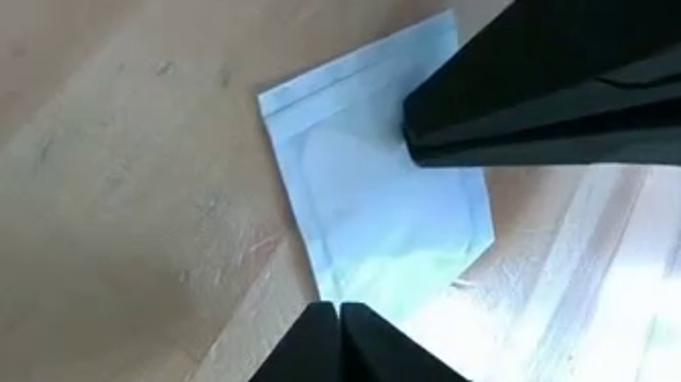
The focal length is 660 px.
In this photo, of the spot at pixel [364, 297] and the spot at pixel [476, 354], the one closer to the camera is the spot at pixel [364, 297].
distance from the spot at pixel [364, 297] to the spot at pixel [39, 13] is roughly 7.8 centimeters
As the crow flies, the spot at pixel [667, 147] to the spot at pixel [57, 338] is 11.2 centimeters.
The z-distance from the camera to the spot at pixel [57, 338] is 8.2 centimeters.
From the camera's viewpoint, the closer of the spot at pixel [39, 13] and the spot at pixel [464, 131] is the spot at pixel [39, 13].
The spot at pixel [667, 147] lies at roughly 13.0 centimeters from the camera.
